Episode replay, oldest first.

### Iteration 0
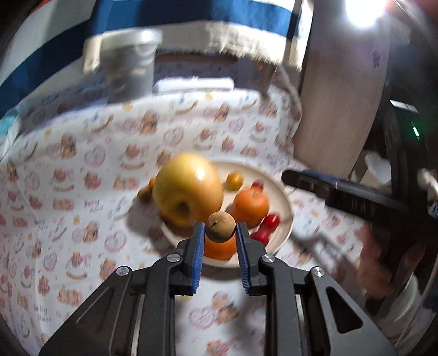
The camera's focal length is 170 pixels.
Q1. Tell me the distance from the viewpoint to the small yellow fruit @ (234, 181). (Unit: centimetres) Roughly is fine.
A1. 27 cm

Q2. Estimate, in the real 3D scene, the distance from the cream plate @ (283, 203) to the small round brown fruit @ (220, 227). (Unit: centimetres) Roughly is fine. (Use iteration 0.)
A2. 17 cm


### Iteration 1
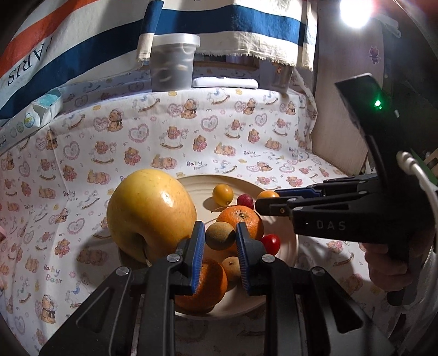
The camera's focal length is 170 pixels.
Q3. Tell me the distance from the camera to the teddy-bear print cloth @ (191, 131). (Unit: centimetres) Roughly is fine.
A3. 30 cm

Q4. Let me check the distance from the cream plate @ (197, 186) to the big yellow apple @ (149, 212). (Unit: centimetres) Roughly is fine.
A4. 14 cm

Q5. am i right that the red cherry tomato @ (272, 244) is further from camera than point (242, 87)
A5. Nope

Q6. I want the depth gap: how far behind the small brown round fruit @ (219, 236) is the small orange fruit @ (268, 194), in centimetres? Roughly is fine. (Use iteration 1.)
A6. 5 cm

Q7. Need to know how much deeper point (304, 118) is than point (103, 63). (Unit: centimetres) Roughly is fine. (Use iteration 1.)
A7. 21 cm

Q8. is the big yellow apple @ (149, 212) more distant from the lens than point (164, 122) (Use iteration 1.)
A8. Nope

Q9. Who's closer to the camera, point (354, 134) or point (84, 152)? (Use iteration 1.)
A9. Point (84, 152)

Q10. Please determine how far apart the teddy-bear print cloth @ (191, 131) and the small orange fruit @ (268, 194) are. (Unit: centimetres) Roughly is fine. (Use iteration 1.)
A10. 20 cm

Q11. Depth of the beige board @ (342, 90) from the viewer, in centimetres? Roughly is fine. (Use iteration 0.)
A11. 25 cm

